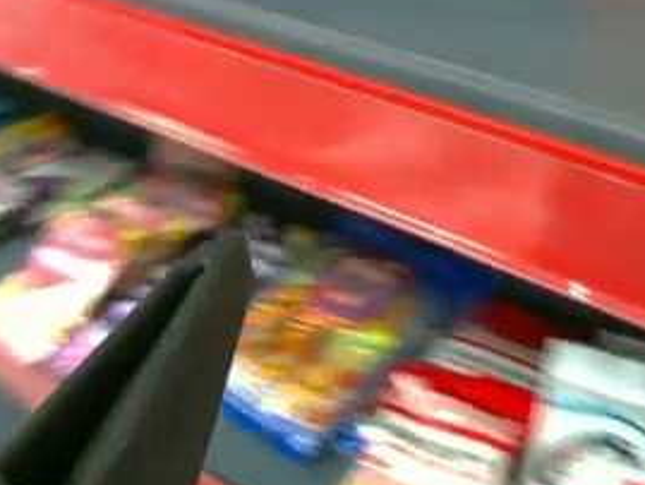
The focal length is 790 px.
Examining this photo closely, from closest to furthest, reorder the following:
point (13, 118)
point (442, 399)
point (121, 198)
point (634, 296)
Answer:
1. point (634, 296)
2. point (442, 399)
3. point (121, 198)
4. point (13, 118)

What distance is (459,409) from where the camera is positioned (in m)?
0.592

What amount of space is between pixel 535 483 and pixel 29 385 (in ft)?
1.579

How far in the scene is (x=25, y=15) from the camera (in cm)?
34.8

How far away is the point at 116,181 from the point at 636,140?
824 mm

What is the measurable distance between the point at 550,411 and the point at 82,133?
2.391 feet

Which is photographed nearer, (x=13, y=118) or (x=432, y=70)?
(x=432, y=70)

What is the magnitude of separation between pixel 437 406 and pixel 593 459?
0.420ft

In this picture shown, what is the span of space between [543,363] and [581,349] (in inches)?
2.00

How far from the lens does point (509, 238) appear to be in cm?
21.9

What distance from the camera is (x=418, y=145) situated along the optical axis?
9.20 inches

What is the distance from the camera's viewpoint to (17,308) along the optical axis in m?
0.820

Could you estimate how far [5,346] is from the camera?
0.803 m

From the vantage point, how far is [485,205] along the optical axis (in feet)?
0.732

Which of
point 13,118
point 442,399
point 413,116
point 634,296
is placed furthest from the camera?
point 13,118

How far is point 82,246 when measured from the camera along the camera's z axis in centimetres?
84.7

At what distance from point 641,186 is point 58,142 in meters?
0.942

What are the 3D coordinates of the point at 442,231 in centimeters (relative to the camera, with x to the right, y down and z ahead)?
(3.7, -0.3, 23.2)

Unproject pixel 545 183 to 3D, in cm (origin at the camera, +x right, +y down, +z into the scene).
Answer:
(6.1, -1.6, 20.9)

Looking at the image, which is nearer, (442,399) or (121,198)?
(442,399)

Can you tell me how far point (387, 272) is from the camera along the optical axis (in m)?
0.729

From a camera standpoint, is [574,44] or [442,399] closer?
[574,44]

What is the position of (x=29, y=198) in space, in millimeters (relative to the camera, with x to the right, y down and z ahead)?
(-306, -45, 946)
